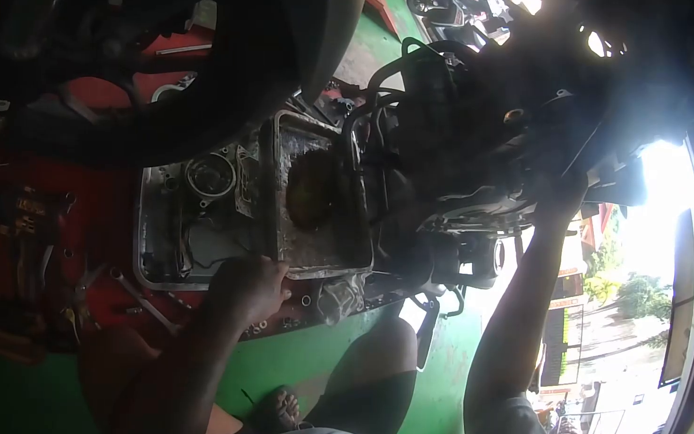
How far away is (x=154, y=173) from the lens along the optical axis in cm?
44.0

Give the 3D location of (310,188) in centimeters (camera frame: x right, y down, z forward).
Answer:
(-9.1, -7.3, 72.4)

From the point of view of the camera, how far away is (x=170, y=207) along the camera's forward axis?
17.11 inches

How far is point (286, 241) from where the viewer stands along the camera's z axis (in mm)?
625

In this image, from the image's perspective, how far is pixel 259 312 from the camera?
0.993 feet

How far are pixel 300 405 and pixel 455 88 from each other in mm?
879

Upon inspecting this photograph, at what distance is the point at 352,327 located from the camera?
951 millimetres

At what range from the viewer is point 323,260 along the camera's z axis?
69.4 centimetres

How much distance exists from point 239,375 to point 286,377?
167 mm

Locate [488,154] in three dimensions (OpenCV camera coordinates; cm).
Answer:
(20.1, -8.5, 36.8)

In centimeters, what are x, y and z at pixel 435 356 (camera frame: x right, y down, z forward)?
(47.4, 71.5, 132.4)

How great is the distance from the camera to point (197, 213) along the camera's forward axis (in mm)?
481

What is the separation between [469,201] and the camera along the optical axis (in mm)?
405

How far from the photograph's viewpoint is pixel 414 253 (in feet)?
2.898
